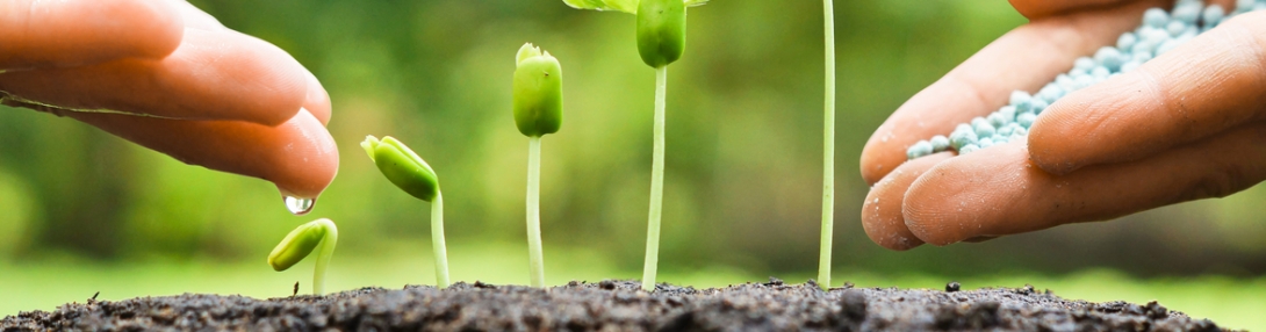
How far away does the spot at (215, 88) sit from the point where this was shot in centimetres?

approx. 20.8 centimetres

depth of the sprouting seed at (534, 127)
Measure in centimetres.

approx. 18.5 centimetres

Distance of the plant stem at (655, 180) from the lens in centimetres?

approx. 19.8 centimetres

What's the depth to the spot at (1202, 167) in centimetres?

approx. 25.7 centimetres

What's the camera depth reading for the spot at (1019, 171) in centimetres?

approx. 23.5 centimetres

